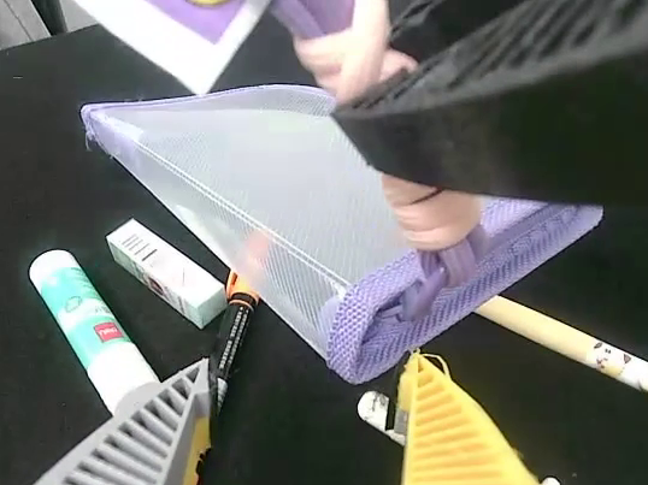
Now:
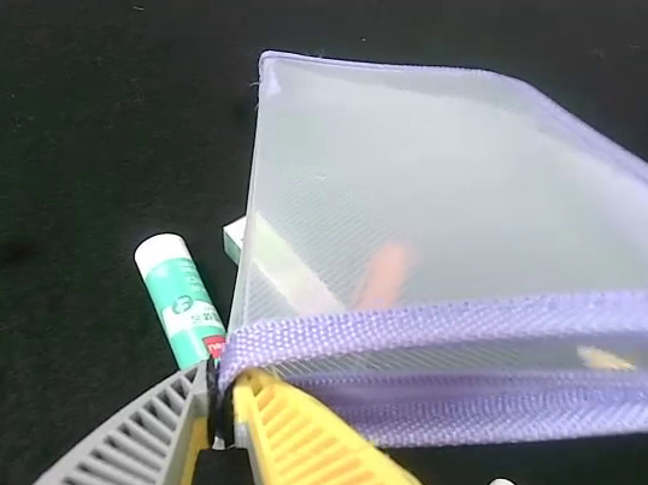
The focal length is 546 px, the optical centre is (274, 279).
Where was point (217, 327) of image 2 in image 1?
[108, 317]
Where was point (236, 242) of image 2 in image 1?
[121, 249]
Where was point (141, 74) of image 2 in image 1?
[23, 128]
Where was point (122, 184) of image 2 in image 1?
[15, 222]
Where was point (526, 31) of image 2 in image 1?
hidden
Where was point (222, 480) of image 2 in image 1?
hidden
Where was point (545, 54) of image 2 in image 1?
hidden
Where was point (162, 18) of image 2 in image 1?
[38, 80]
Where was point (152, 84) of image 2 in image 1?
[34, 135]
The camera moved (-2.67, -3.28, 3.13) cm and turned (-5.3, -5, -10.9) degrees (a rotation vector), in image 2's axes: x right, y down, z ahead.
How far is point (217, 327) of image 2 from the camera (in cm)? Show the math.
Same point in image 1: (108, 317)
Lens distortion: small
Corrected for the turn = (108, 317) rotated by (5.3, 5, 10.9) degrees = (159, 240)
Shift in y = 240 - 327 = -87 px
Pixels from centre = 240 - 279 = -39 px
Depth = (focal length * move down - pixels from centre * move ahead) / shift = (546 * (-3.28) - (-39) * 3.13) / (-87) = (-1790.88 - (-122.07)) / (-87) = -1668.81 / (-87) = 19.2 cm
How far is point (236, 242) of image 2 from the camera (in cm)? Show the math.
Same point in image 1: (121, 249)
Lens distortion: small
Corrected for the turn = (121, 249) rotated by (5.3, 5, 10.9) degrees = (183, 175)
Shift in y = 175 - 242 = -67 px
Pixels from centre = 175 - 279 = -104 px
Depth = (focal length * move down - pixels from centre * move ahead) / shift = (546 * (-3.28) - (-104) * 3.13) / (-67) = (-1790.88 - (-325.52)) / (-67) = -1465.36 / (-67) = 21.9 cm
